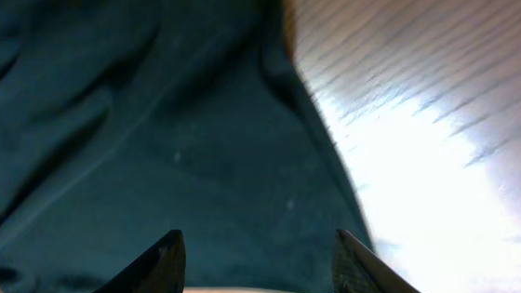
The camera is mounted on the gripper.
[request] Fingertips to the black cloth @ [143, 129]: how far in inches? A rough figure will do.
[reply] 4 inches
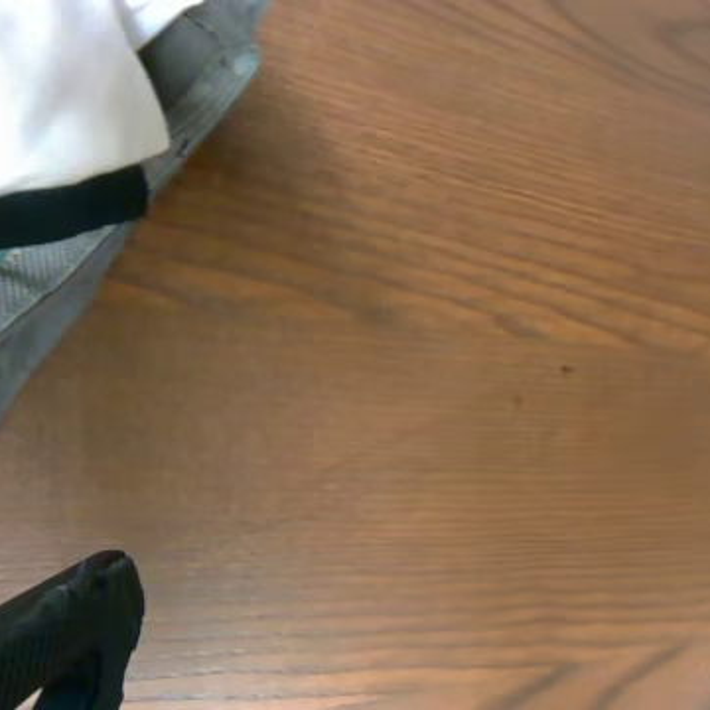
[request] Fingertips to the black cloth @ [26, 217]: how far in inches? A rough figure will do.
[reply] 7 inches
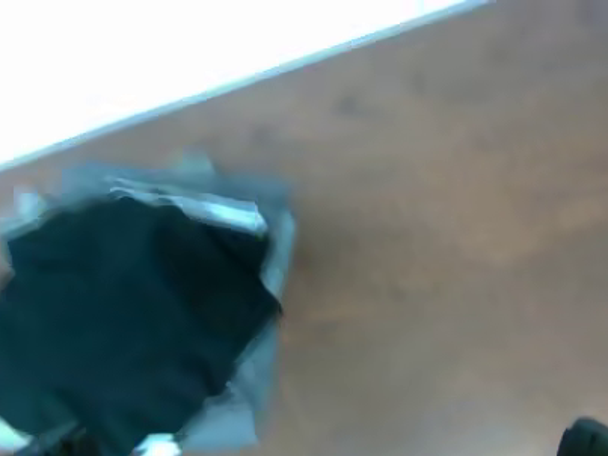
[request] Fingertips to the black cloth @ [124, 316]: how far in inches? A rough figure will do.
[reply] 11 inches
